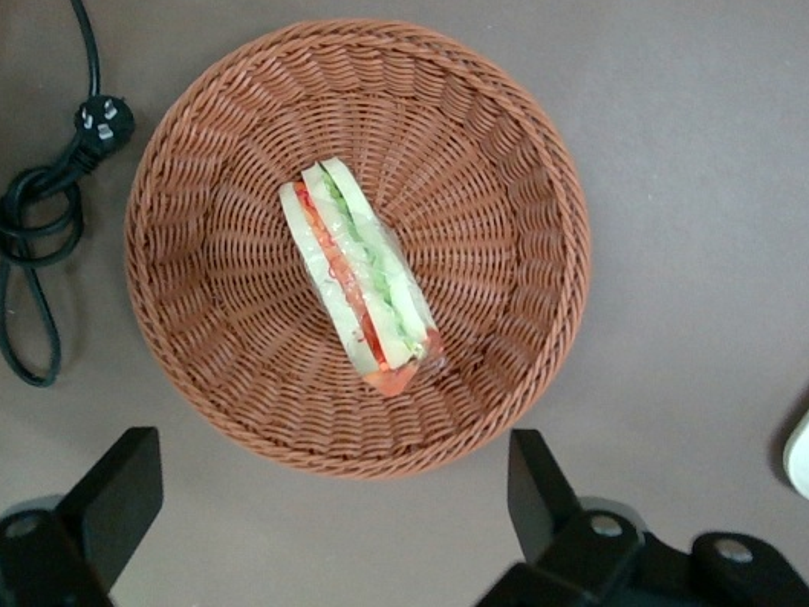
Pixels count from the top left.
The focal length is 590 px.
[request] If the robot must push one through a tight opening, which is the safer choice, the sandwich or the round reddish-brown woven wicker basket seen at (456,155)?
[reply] the sandwich
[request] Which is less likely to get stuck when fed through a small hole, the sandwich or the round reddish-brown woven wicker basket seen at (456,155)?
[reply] the sandwich
